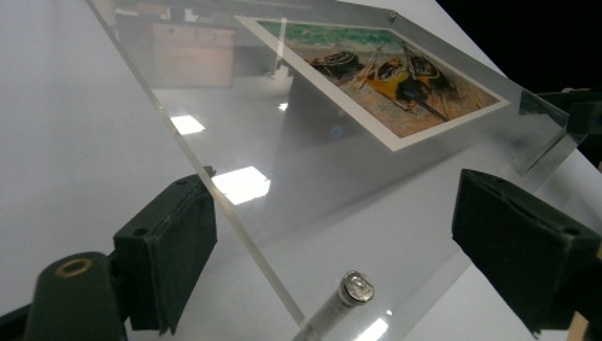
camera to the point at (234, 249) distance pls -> 132 mm, roughly.
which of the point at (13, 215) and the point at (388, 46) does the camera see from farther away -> The more distant is the point at (388, 46).
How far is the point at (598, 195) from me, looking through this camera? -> The camera is 375 mm from the point at (598, 195).
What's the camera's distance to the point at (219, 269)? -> The camera is 126 mm from the point at (219, 269).
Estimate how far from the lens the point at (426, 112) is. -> I'd estimate 173 mm.
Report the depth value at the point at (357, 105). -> It's roughly 151 mm from the lens.
